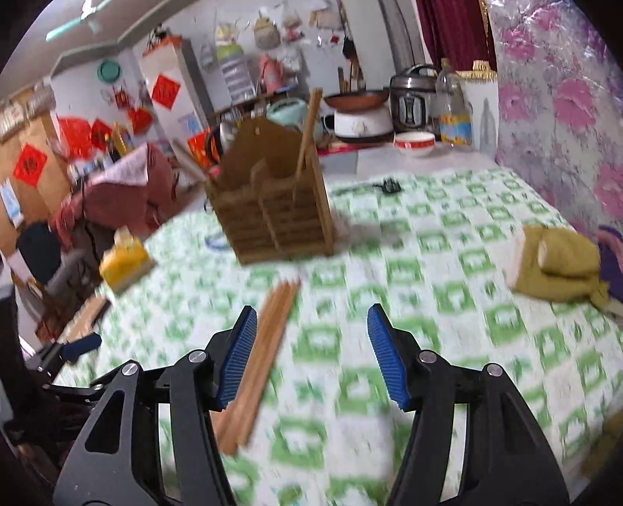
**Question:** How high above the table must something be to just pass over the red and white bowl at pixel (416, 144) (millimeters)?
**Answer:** 46

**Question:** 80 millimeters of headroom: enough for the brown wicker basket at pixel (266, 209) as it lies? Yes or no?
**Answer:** No

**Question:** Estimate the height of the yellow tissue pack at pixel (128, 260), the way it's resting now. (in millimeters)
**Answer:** 82

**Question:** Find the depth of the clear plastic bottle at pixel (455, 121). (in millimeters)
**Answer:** 523

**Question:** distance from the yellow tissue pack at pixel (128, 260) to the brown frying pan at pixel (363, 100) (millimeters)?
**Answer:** 804

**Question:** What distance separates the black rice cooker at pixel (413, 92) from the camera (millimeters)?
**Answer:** 636

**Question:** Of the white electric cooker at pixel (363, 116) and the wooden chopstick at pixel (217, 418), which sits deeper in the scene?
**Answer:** white electric cooker

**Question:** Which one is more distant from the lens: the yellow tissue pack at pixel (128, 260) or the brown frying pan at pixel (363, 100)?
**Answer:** brown frying pan

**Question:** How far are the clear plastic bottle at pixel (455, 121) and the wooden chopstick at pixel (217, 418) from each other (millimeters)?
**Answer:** 801

